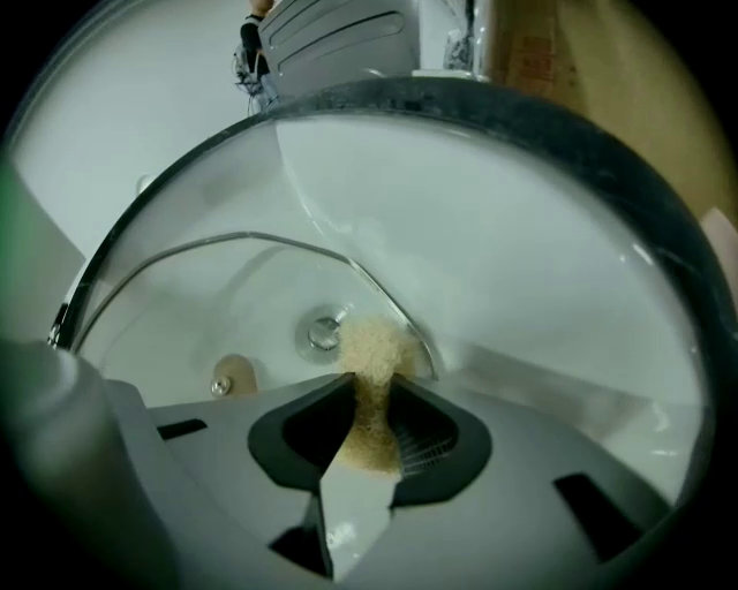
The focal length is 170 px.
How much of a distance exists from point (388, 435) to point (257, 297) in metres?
0.179

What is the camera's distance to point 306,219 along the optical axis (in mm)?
206

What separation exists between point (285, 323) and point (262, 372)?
0.178 ft

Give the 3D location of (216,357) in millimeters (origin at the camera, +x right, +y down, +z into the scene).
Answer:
(-155, 67, 138)

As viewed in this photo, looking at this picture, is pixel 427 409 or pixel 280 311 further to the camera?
pixel 280 311

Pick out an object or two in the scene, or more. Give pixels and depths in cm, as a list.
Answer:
- tan sponge (373, 370): 9.9 cm
- lid (230, 288): 17.0 cm

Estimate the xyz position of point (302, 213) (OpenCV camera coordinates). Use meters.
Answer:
(-0.086, -0.100, 0.206)

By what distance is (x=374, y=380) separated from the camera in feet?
0.319

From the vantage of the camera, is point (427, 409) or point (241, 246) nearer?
point (427, 409)

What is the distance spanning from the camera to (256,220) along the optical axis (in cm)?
19.1

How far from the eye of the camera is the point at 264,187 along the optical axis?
7.50 inches

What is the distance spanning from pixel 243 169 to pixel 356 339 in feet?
0.825

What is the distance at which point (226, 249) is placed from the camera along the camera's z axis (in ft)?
0.584

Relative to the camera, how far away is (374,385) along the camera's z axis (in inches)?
3.81

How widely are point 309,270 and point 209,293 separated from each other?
0.125m

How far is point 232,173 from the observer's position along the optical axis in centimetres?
16.4

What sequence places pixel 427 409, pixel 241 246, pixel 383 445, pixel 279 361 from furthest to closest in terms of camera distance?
1. pixel 241 246
2. pixel 279 361
3. pixel 383 445
4. pixel 427 409

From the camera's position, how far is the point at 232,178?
0.167 metres
